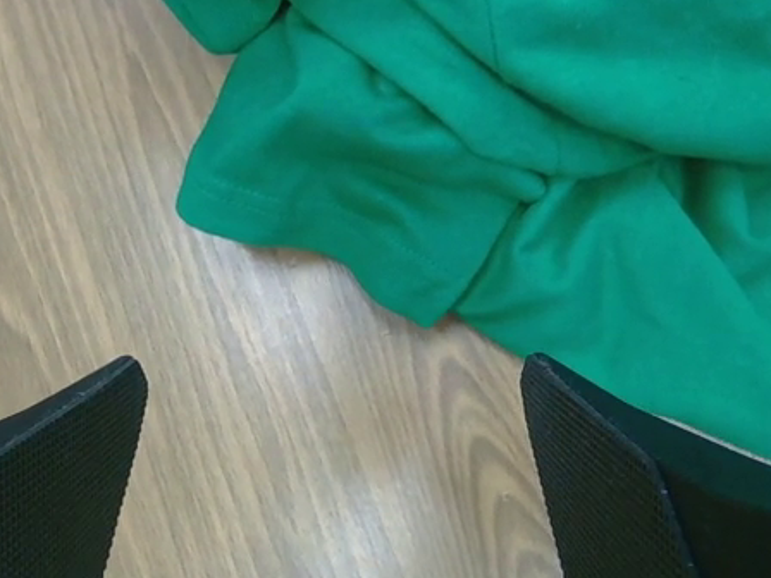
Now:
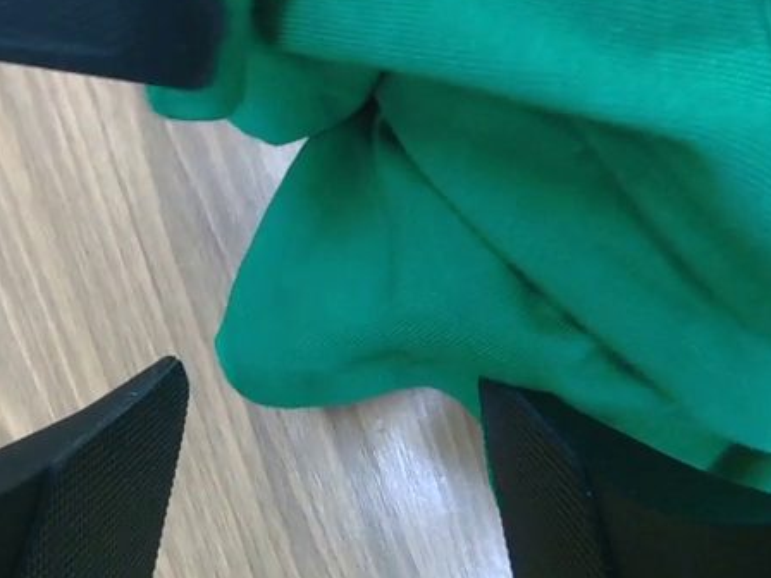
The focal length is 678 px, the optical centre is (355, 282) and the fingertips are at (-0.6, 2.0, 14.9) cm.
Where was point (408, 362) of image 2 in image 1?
[296, 154]
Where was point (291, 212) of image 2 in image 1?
[232, 92]
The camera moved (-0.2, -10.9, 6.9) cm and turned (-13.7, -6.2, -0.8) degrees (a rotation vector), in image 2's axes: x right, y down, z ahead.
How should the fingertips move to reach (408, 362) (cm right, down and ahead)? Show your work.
In image 1: (296, 154)
Lens distortion: small
With the camera's turn undone = (296, 154) rotated by (13.7, 6.2, 0.8) degrees = (371, -25)
Parallax in y = -25 - 362 = -387 px
Pixels from centre = -25 - 282 = -307 px
Depth = (focal length * move down - pixels from centre * move ahead) / parallax = (678 * (-10.9) - (-307) * 6.9) / (-387) = (-7390.2 - (-2118.3)) / (-387) = -5271.9 / (-387) = 13.6 cm
Right of the camera = (x - centre x) * depth / focal length = (408 - 355) * 13.6 / 678 = 1.1 cm
Down from the camera = (y - centre y) * depth / focal length = (362 - 282) * 13.6 / 678 = 1.6 cm
From the fingertips = (right, down, depth) - fingertips = (1.1, 1.6, 13.6) - (-0.6, 2.0, 14.9) = (1.7, -0.4, -1.3) cm
Is that point where the fingertips would close? maybe
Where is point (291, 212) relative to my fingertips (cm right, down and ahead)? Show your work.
In image 1: (232, 92)
Lens distortion: small
With the camera's turn undone = (232, 92) rotated by (13.7, 6.2, 0.8) degrees = (302, -96)
Parallax in y = -96 - 212 = -308 px
Pixels from centre = -96 - 282 = -378 px
Depth = (focal length * move down - pixels from centre * move ahead) / parallax = (678 * (-10.9) - (-378) * 6.9) / (-308) = (-7390.2 - (-2608.2)) / (-308) = -4782 / (-308) = 15.5 cm
Right of the camera = (x - centre x) * depth / focal length = (291 - 355) * 15.5 / 678 = -1.5 cm
Down from the camera = (y - centre y) * depth / focal length = (212 - 282) * 15.5 / 678 = -1.6 cm
From the fingertips = (right, down, depth) - fingertips = (-1.5, -1.6, 15.5) - (-0.6, 2.0, 14.9) = (-0.9, -3.6, 0.6) cm
Is that point where the fingertips would close? no
